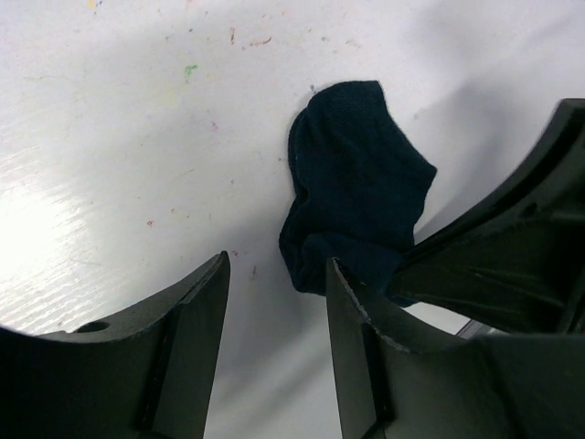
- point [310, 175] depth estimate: 196 mm
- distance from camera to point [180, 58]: 179 mm
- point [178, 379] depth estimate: 86 mm
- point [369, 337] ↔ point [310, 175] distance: 134 mm
